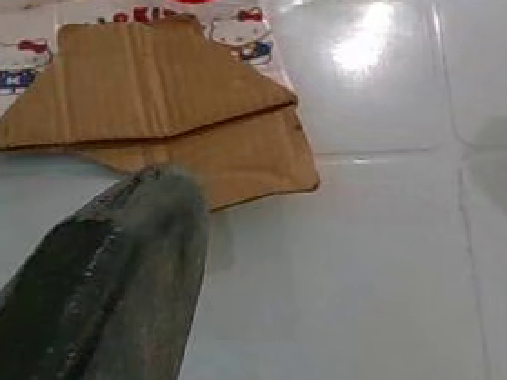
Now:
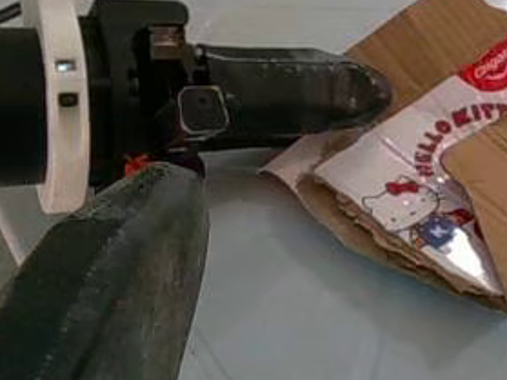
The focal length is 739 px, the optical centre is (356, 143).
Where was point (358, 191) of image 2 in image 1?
moved
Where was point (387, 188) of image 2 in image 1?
moved
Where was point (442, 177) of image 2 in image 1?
moved
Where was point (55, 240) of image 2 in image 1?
on the gripper
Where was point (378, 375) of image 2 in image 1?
out of view
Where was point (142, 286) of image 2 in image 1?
on the gripper
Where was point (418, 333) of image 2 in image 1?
hidden
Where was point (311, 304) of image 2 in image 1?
hidden
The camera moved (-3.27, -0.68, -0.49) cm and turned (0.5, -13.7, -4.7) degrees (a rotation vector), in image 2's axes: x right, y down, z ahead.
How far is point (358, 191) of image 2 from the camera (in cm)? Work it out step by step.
Same point in image 1: it moved, so can't triangulate
Estimated depth ≈ 24.5 cm
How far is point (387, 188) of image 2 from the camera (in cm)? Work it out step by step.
Same point in image 1: it moved, so can't triangulate
Estimated depth ≈ 24.6 cm
